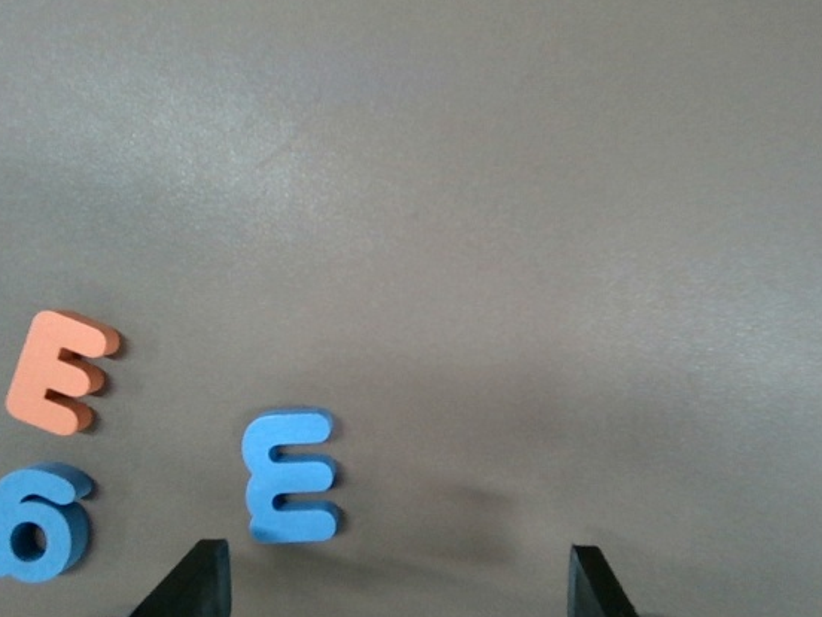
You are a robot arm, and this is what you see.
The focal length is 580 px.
(1) Suppose the orange letter at (52, 376) is rotated so it points at the blue letter at (280, 522). Does it then point left or right in the camera's view?
Solution: Right.
(2) Which way would a fan aimed from the orange letter at (52, 376) at the blue letter at (280, 522) push the air, left or right as seen by the camera?
Solution: Right.
